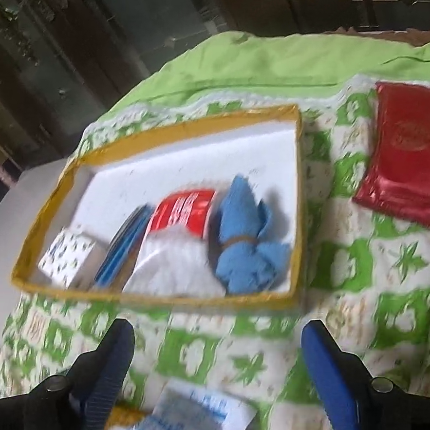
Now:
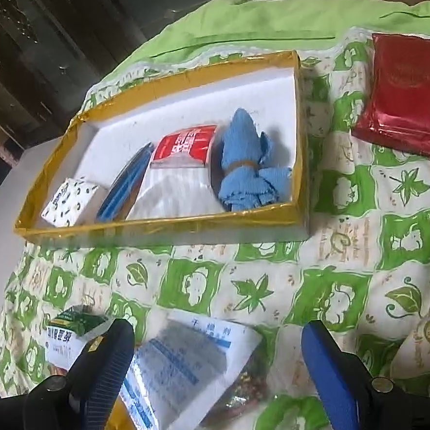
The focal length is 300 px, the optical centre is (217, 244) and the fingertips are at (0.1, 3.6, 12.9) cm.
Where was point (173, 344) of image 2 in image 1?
[172, 419]
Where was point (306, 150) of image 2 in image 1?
[305, 220]
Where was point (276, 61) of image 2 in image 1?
[277, 114]
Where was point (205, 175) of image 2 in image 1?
[202, 250]
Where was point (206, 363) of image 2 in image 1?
out of view
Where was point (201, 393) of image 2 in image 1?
out of view
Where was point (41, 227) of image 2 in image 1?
[37, 281]
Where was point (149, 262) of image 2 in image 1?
[147, 328]
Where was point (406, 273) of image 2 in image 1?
[397, 355]
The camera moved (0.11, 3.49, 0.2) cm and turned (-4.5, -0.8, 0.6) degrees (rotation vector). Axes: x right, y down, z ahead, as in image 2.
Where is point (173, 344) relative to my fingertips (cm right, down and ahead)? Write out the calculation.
In image 1: (172, 419)
Lens distortion: too large to triangulate
Depth ≈ 15.8 cm
Right of the camera ≈ -2.4 cm
Down from the camera ≈ 5.6 cm
Offset = (right, down, depth) - fingertips = (-2.4, 5.6, 15.8) - (0.1, 3.6, 12.9) = (-2.5, 2.0, 2.9) cm
Is that point where the fingertips would close? no
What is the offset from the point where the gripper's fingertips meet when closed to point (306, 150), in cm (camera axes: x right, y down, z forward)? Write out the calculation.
In image 1: (305, 220)
Lens distortion: too large to triangulate
Depth ≈ 18.2 cm
Right of the camera ≈ 5.8 cm
Down from the camera ≈ -6.1 cm
Offset = (right, down, depth) - fingertips = (5.8, -6.1, 18.2) - (0.1, 3.6, 12.9) = (5.7, -9.7, 5.3) cm
Is that point where the fingertips would close? no
